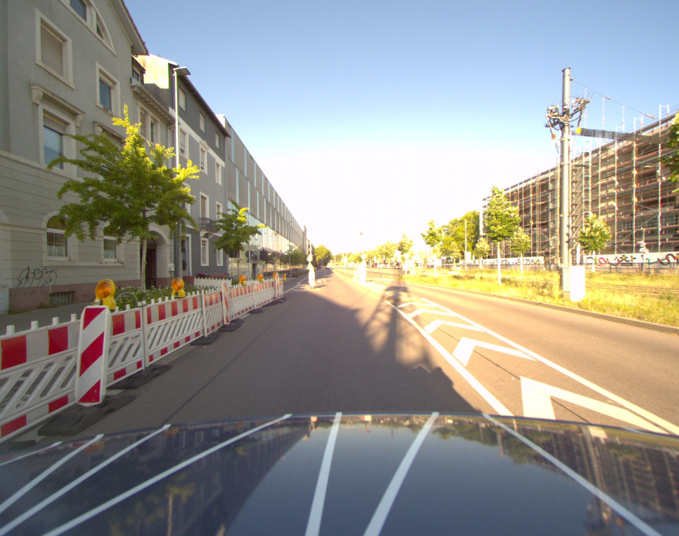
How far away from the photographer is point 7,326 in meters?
7.95

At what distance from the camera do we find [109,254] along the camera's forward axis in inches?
542

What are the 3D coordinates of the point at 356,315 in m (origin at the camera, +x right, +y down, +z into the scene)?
(0.57, 1.63, 9.88)

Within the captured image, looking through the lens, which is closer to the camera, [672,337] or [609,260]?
[672,337]

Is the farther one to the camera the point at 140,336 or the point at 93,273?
the point at 93,273

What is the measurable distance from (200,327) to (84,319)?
16.6 feet

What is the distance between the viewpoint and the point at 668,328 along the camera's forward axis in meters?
6.35

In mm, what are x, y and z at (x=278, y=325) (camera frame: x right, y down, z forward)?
(-1805, 1706, 8447)

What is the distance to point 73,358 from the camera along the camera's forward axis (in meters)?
2.98

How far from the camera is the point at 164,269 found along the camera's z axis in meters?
18.3

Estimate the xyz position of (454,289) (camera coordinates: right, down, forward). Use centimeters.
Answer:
(715, 130, 1776)

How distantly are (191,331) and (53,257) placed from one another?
971 centimetres

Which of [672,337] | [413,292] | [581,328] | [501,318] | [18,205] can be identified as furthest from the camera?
[413,292]

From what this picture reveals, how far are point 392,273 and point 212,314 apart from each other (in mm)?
34523

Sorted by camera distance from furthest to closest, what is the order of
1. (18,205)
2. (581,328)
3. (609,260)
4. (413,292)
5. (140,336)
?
1. (609,260)
2. (413,292)
3. (18,205)
4. (581,328)
5. (140,336)

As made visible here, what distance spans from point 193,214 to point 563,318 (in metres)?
23.0

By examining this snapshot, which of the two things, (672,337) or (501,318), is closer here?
(672,337)

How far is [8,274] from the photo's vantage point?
363 inches

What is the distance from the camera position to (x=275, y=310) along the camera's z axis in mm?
11498

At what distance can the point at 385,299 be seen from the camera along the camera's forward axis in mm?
13148

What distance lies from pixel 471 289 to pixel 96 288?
1811 cm

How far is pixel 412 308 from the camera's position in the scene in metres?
10.9

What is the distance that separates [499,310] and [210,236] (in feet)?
74.2
